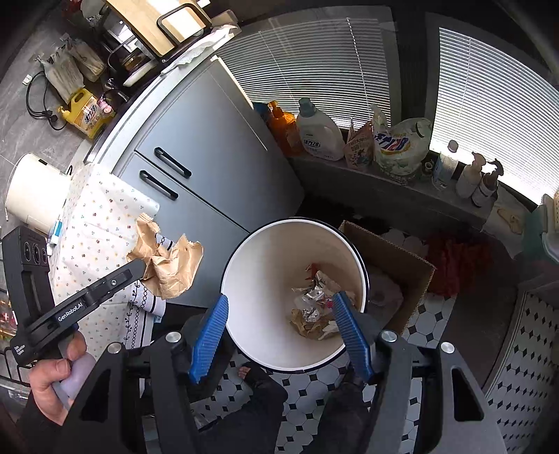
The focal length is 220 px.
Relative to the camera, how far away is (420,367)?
0.205 ft

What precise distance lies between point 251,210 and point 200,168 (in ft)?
0.92

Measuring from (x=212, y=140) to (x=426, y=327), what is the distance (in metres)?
1.08

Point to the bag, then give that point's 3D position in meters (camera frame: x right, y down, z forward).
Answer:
[168,265], at (-0.105, 0.025, 0.184)

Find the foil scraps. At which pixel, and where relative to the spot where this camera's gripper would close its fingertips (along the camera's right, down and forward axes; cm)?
(311,293), offset (7.6, 9.3, 36.9)

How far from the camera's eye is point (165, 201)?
0.47 metres

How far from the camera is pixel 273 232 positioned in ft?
1.23

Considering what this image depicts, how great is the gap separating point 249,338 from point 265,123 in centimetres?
66.6

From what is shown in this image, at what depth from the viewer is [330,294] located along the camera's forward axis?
481 millimetres

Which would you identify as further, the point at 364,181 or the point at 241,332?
the point at 364,181

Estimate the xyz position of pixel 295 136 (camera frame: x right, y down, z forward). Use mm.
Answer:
(61, -381, 725)

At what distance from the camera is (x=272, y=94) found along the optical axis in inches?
26.29

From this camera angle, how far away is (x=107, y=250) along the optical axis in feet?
1.13

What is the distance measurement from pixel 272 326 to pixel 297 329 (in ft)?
0.28

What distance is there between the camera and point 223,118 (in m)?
0.51

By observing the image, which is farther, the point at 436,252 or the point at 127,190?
the point at 436,252

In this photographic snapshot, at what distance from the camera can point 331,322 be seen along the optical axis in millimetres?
460

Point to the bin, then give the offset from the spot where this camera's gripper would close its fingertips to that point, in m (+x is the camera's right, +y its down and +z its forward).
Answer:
[259, 265], offset (-0.041, 0.016, 0.296)

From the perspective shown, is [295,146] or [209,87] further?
[295,146]

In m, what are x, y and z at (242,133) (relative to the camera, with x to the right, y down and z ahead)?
(-0.112, -0.322, 0.588)
